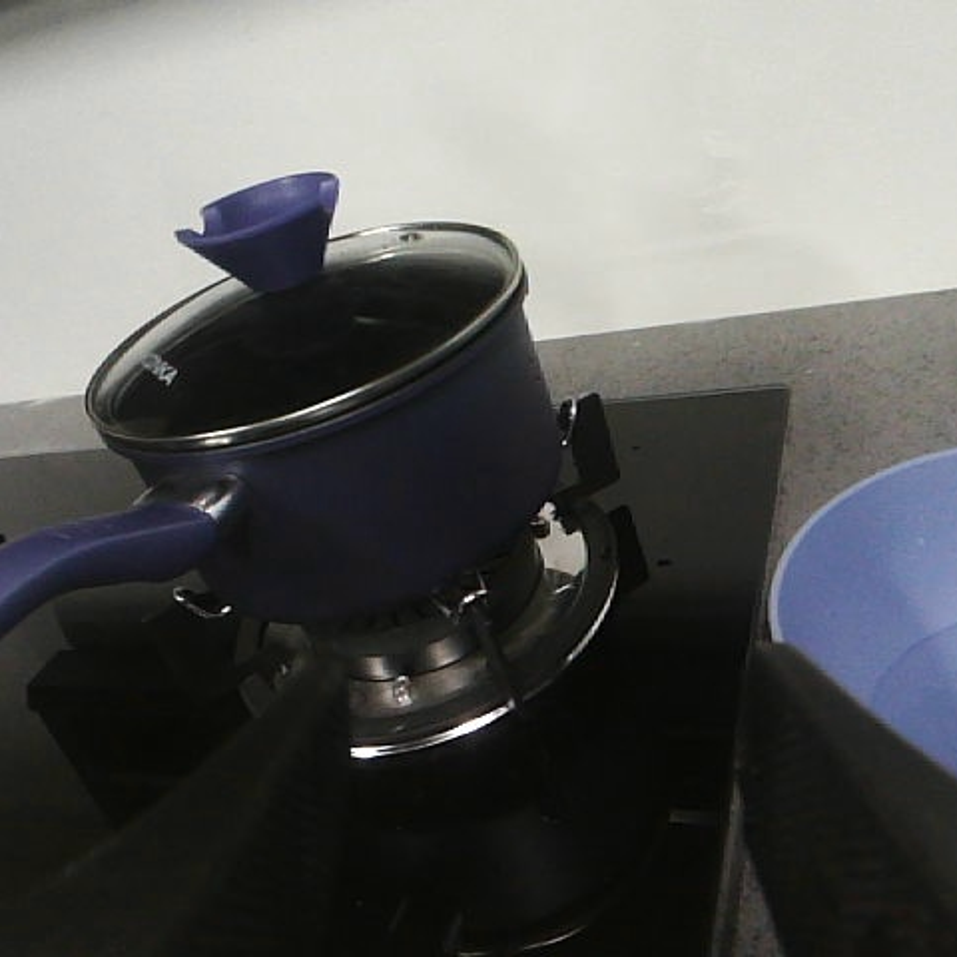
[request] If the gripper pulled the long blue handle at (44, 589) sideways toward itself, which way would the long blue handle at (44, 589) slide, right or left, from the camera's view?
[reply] Right
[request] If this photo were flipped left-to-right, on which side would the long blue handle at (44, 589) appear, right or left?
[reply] Right
